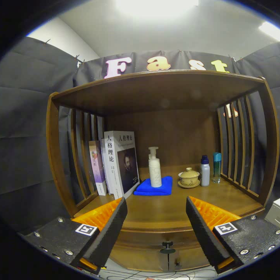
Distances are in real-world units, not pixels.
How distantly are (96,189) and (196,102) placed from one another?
20.48 inches

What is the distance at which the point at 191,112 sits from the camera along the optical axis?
0.53 metres

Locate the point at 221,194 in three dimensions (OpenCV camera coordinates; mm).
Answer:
(259, 202, 316)

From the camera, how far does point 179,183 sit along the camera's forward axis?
1.463 ft

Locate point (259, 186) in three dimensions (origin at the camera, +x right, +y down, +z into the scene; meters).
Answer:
(1.112, 0.495, 0.717)

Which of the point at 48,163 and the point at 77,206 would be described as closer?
the point at 77,206

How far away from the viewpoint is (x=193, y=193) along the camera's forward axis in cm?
36.9

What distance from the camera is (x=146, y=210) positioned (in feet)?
1.02

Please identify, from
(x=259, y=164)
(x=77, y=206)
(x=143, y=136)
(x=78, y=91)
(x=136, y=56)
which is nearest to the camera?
(x=78, y=91)

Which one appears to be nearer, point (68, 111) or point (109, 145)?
point (109, 145)

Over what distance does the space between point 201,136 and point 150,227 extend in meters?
0.47

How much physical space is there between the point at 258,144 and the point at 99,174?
1178mm

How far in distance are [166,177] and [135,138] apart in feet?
0.80

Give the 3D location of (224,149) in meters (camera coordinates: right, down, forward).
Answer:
(0.360, 0.042, 0.462)

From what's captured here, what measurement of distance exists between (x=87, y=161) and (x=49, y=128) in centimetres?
20.0

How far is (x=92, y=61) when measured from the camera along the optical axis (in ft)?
3.61

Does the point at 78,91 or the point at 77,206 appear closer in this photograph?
the point at 78,91

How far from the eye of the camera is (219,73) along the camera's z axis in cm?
18.3

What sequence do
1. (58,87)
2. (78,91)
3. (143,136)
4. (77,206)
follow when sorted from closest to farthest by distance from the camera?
(78,91) → (77,206) → (143,136) → (58,87)

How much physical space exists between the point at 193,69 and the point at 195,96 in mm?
164

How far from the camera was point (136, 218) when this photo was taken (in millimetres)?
272

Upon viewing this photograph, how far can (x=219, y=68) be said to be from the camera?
2.803 ft

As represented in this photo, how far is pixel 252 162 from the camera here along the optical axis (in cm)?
25.1
